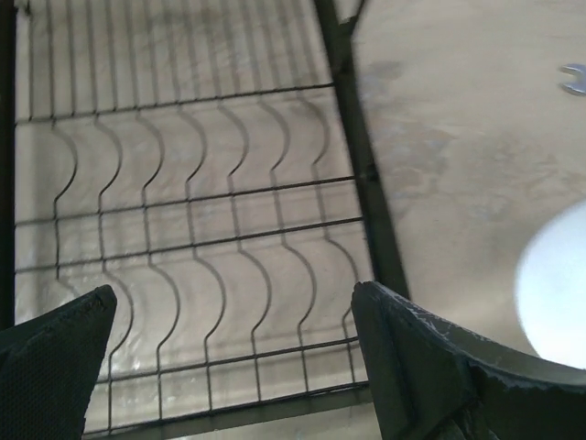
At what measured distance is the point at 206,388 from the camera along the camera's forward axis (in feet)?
0.981

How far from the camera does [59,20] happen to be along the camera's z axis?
36.8 centimetres

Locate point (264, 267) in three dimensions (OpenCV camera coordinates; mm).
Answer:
(-25, 40, 330)

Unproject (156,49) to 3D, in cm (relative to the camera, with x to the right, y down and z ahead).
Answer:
(-13.3, -16.4, 37.1)

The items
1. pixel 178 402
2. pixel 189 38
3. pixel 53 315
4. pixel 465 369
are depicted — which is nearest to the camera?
pixel 465 369

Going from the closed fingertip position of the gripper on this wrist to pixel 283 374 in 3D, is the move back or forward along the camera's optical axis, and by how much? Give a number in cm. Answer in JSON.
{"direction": "forward", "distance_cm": 16.2}

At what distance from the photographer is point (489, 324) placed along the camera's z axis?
34.1cm

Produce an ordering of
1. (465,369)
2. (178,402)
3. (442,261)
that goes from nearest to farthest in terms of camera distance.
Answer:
(465,369), (178,402), (442,261)

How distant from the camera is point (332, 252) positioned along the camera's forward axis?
340 mm

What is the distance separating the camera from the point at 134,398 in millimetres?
290

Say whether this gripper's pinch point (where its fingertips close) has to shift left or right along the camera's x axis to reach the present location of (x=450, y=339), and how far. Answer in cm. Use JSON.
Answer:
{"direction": "right", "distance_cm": 5.6}

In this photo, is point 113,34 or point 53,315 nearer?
point 53,315

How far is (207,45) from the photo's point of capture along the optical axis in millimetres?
379

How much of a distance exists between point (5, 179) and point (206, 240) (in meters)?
0.165

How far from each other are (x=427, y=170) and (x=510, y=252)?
0.334 ft

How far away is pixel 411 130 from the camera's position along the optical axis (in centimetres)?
38.1

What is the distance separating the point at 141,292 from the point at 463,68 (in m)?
0.374

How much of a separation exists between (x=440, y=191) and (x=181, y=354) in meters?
0.266

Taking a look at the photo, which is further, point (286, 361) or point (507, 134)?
point (507, 134)

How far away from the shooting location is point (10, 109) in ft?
1.030

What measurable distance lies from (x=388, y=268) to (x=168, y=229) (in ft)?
0.603

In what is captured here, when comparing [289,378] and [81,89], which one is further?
[81,89]

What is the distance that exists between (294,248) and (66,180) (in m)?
0.207

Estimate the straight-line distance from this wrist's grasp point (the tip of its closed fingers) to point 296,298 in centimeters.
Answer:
18.5

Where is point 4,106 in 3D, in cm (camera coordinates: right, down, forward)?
(-23.9, -9.4, 30.5)

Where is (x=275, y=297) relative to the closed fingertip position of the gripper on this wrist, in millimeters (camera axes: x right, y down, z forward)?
(4, 37, 178)

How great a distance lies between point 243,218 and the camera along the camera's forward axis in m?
0.338
